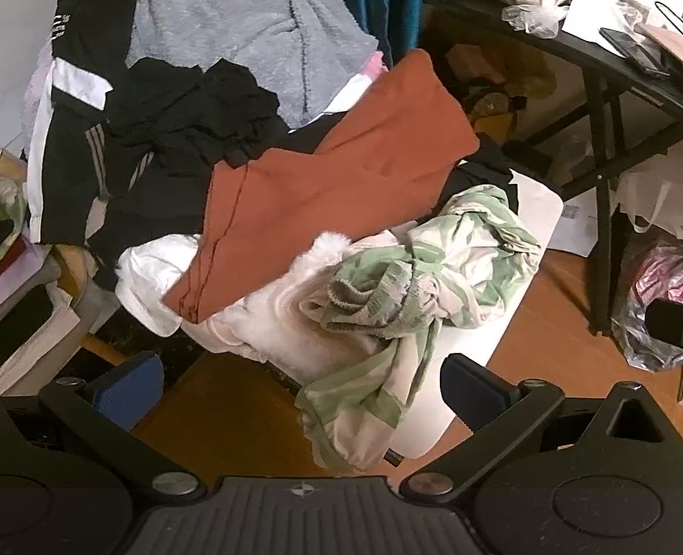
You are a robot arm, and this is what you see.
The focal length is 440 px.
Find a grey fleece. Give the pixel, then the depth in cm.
column 235, row 10, 48.1 cm

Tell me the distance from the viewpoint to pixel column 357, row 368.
approx. 40.9 cm

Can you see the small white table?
yes

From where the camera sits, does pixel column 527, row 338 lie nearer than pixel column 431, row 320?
no

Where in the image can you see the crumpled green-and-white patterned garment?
column 423, row 269

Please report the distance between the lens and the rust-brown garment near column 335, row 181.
approx. 49.8 cm

